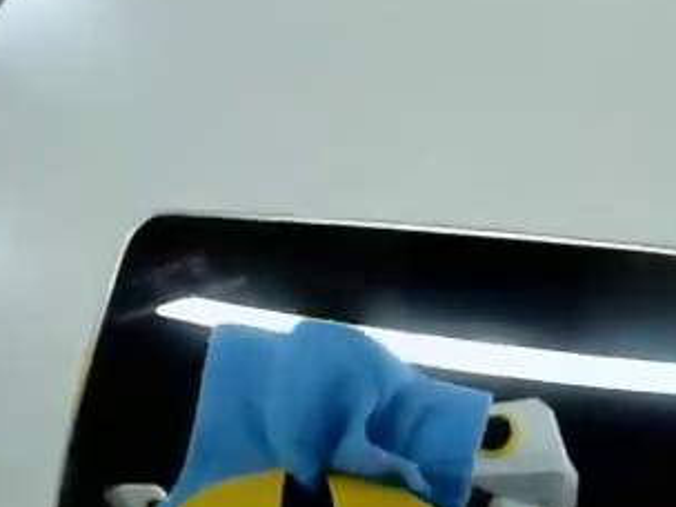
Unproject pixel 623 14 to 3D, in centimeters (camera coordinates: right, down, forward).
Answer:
(12.7, -10.3, 15.7)

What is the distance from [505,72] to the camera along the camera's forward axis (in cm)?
16.5

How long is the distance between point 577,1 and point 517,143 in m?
0.087

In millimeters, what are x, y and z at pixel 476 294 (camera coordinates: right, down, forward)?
(42, 12, 135)

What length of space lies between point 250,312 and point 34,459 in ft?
0.449

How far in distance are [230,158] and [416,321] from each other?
0.353 feet

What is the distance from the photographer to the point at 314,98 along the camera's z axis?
191 millimetres

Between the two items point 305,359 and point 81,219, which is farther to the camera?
point 81,219

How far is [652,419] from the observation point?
0.342 feet

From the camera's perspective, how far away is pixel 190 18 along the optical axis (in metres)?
0.252

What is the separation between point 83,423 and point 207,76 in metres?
0.177

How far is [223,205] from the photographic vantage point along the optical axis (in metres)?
0.185

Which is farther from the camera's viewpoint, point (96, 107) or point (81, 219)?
point (96, 107)

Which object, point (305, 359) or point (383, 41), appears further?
point (383, 41)

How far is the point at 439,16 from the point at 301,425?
0.175 meters

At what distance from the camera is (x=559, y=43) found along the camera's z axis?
162mm

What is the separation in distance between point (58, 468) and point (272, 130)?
17.9 centimetres

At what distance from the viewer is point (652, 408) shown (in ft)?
0.346

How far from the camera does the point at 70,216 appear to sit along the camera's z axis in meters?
0.220

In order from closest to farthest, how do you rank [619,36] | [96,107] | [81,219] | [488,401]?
[488,401], [619,36], [81,219], [96,107]

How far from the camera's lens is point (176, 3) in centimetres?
26.7

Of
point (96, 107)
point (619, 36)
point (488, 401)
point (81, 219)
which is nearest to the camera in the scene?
point (488, 401)

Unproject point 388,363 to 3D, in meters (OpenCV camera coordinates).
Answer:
(0.012, 0.027, 0.111)
